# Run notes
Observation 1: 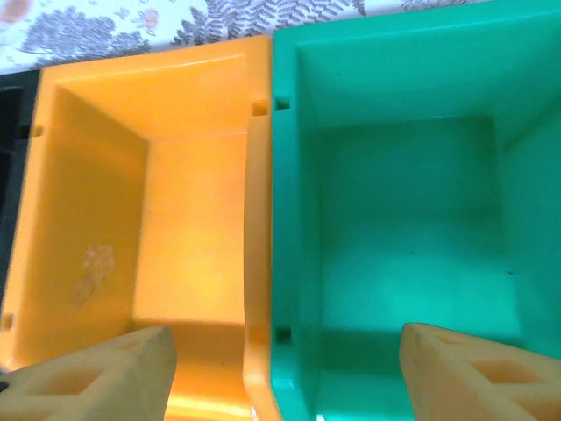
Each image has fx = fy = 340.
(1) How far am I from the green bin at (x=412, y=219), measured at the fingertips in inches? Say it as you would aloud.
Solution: five inches
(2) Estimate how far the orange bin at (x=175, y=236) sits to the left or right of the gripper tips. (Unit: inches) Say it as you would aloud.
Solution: left: three inches
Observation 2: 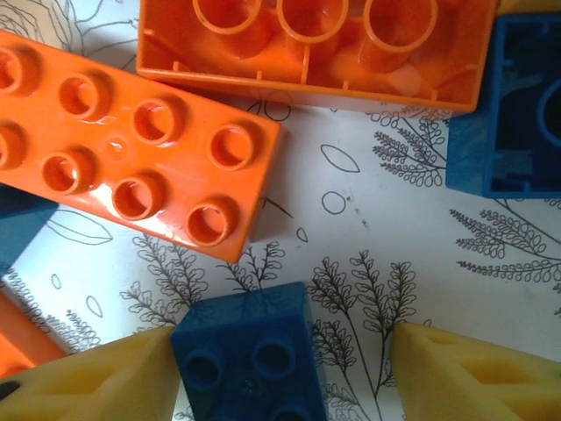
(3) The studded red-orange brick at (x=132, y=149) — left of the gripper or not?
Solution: yes
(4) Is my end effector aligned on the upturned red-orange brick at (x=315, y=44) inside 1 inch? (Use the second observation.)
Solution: no
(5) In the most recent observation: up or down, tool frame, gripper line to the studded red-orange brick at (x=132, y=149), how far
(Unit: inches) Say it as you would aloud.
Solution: up: two inches
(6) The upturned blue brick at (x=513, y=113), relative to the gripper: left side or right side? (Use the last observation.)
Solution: right
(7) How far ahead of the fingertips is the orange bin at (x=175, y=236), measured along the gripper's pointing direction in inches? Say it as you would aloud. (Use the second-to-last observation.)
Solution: five inches
